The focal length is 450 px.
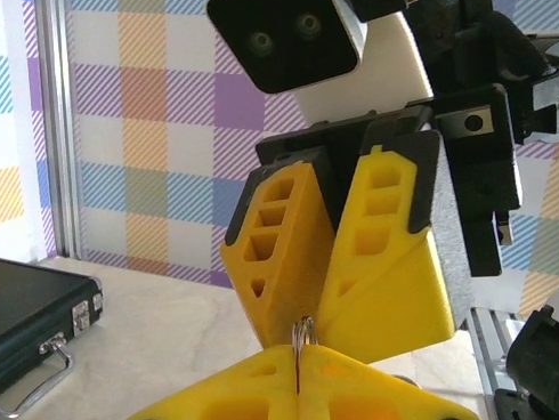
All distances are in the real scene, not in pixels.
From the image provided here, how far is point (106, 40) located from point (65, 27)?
77mm

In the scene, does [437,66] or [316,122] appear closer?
[316,122]

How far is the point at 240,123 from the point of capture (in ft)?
2.444

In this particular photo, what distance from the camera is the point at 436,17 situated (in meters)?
0.199

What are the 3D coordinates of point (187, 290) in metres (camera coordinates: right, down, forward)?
(-0.147, 0.129, 0.725)

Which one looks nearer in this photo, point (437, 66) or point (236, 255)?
point (236, 255)

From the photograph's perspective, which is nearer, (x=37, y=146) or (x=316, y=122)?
(x=316, y=122)

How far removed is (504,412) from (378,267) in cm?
48.1

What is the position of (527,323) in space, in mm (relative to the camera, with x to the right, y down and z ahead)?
(227, 104, 402)

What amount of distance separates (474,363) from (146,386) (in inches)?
16.00

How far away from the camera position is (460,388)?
1.729 ft

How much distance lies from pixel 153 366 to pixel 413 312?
0.493 meters

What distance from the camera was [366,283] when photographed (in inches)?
4.08

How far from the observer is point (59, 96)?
0.791 m

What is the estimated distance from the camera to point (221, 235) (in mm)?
810

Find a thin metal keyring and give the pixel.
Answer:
(304, 331)

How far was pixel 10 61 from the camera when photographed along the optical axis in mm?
719

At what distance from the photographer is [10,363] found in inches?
18.55
